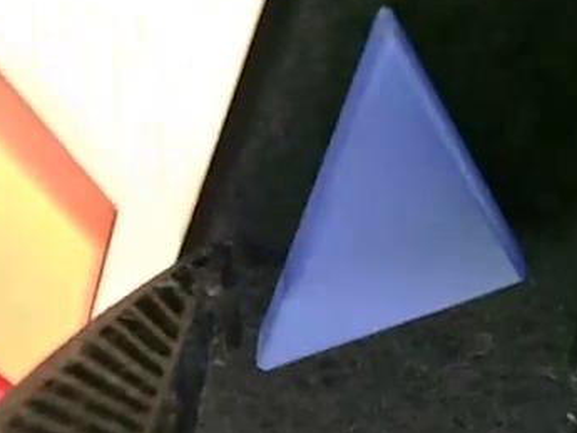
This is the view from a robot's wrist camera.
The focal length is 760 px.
How much is the distance from the spot at pixel 316,325 to the dark blue triangle located at 392,201? Use a full sentence. A string stretched from the spot at pixel 316,325 to the dark blue triangle located at 392,201 would measure 3.0 centimetres.
please estimate depth for the dark blue triangle located at 392,201
Use a full sentence. The dark blue triangle located at 392,201 has a depth from the camera of 11.2 centimetres.
What's the depth to the spot at pixel 273,223? Use a full sentence. From the viewpoint of this photo, the spot at pixel 273,223 is 12.2 centimetres away.
Could you estimate how far the spot at pixel 326,268 is from the camera? Use a full sentence. In this image, the depth of the spot at pixel 326,268 is roughly 12.1 centimetres.
Which of the spot at pixel 301,276 or the spot at pixel 229,82 is the shorter distance from the camera? Use a full sentence. Comparing the spot at pixel 301,276 and the spot at pixel 229,82, the smaller distance from the camera belongs to the spot at pixel 229,82.
Please report the distance between the lens and the spot at pixel 290,142. Use a full sentence. From where the picture was taken, the spot at pixel 290,142 is about 11.1 centimetres away.
Could you estimate how far the spot at pixel 316,325 is from the camera? Use a full sentence. The distance between the lens and the spot at pixel 316,325 is 13.0 centimetres.
I'd like the distance from the camera to the spot at pixel 137,54. Use a full sentence. The depth of the spot at pixel 137,54 is 9.8 centimetres.
